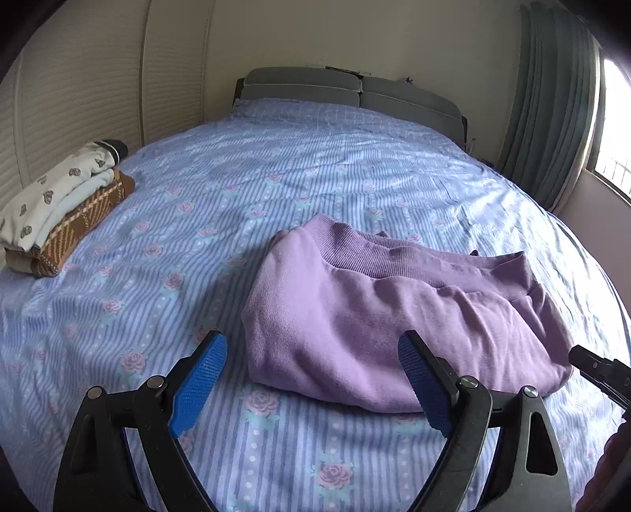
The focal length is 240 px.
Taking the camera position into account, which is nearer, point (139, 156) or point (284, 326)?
point (284, 326)

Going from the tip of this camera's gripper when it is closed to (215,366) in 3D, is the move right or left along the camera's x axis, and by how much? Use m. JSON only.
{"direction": "left", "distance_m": 0.043}

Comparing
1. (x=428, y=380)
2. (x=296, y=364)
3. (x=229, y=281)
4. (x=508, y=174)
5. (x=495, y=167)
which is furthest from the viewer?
(x=495, y=167)

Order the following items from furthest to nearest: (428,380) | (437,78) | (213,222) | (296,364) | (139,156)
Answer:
(437,78)
(139,156)
(213,222)
(296,364)
(428,380)

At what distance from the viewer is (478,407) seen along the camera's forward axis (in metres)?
0.053

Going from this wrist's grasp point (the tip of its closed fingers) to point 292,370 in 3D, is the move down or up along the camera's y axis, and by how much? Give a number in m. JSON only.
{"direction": "down", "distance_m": 0.028}

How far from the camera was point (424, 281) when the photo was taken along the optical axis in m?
0.215

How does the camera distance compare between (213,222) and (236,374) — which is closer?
(236,374)

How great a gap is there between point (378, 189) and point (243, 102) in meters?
1.614

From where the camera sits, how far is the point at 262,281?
168mm

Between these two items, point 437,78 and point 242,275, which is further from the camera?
point 437,78

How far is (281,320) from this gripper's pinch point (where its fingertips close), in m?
0.026

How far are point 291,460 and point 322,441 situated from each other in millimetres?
25

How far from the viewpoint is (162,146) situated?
589 mm

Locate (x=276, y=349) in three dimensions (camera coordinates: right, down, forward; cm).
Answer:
(-2.2, 5.0, 14.0)

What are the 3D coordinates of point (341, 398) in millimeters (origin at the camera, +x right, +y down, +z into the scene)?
(19, 85, 140)

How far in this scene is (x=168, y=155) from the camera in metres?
0.483

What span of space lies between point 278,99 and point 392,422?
69.88 inches

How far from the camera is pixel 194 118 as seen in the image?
1.660 m

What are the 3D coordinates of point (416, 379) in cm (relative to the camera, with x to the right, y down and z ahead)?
(4.3, 4.6, 8.6)

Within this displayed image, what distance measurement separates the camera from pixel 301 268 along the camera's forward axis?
7.72 inches

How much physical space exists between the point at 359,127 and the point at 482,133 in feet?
5.419

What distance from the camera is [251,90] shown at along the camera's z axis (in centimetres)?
143.3

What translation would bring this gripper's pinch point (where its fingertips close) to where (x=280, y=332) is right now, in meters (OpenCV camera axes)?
(-0.019, 0.004, 0.013)

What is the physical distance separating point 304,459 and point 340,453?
24mm

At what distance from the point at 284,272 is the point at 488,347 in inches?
6.83

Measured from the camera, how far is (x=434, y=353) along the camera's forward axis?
0.486 ft
